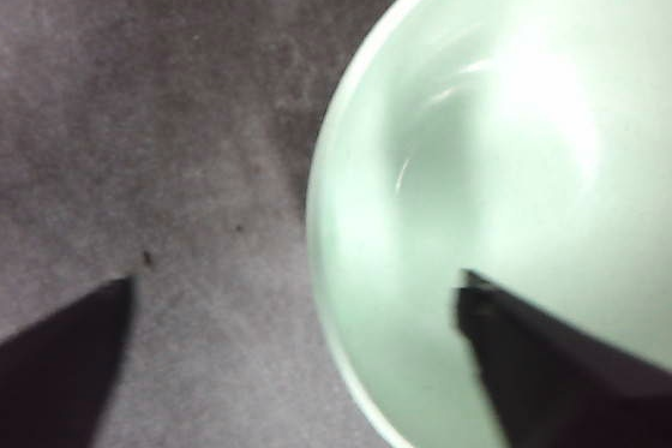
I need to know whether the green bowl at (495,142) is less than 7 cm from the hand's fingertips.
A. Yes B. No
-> B
